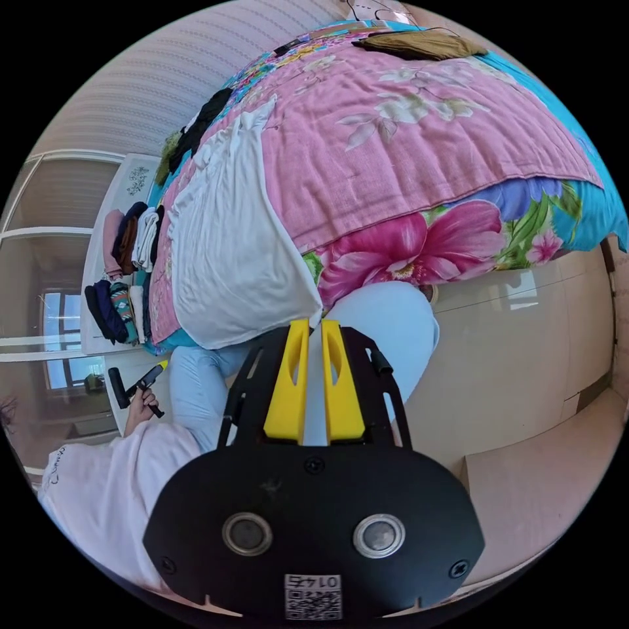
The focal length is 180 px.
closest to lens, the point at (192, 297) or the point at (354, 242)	the point at (354, 242)
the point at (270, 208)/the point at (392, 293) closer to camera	the point at (392, 293)
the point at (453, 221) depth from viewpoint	135 mm
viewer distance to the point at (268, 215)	233 mm
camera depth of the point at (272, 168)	224 mm
